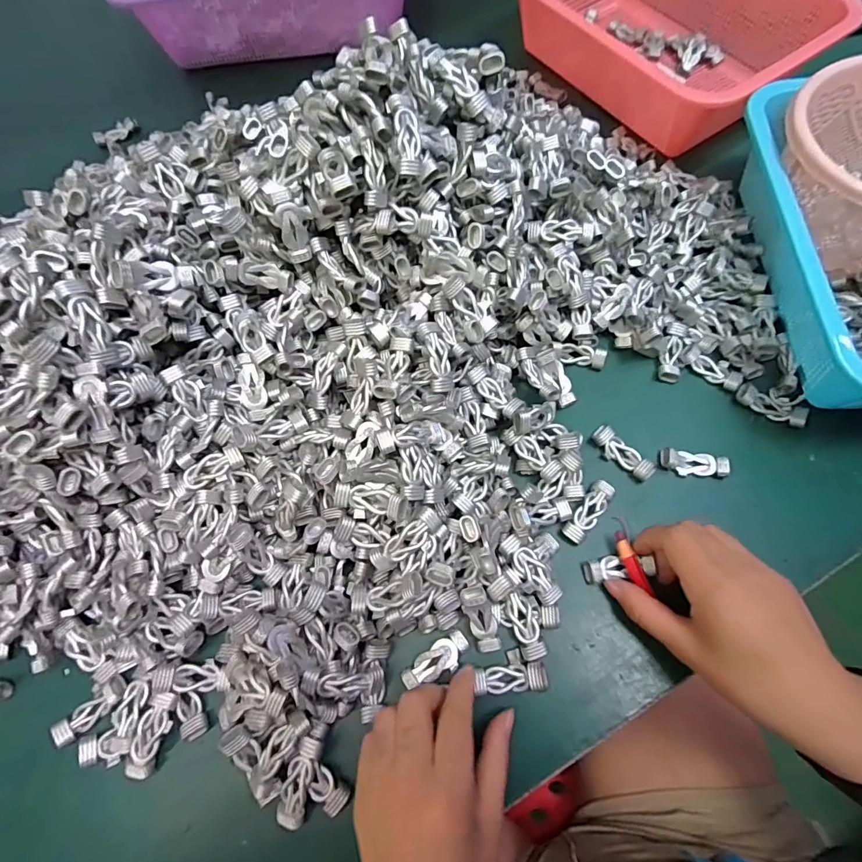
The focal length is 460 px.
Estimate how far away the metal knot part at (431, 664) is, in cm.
27.7
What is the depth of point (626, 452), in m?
0.316
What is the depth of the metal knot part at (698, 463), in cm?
31.3
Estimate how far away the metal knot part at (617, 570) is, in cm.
29.1
